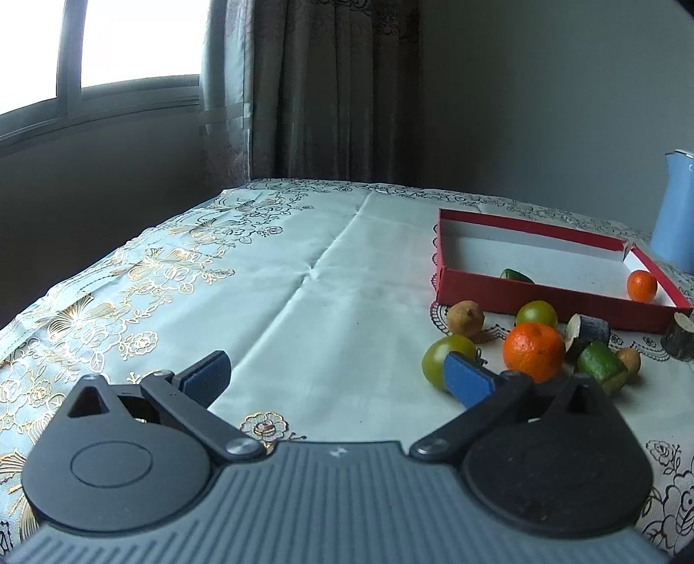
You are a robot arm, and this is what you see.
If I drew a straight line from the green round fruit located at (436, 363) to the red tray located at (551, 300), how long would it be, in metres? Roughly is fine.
0.14 metres
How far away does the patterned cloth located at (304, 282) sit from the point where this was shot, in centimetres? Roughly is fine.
30 centimetres
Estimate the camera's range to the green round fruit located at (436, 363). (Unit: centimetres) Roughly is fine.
18 centimetres
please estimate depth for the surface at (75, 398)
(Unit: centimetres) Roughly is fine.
7 centimetres
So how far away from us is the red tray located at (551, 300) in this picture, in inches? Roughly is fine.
9 inches
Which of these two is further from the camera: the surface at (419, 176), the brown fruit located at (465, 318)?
The surface at (419, 176)
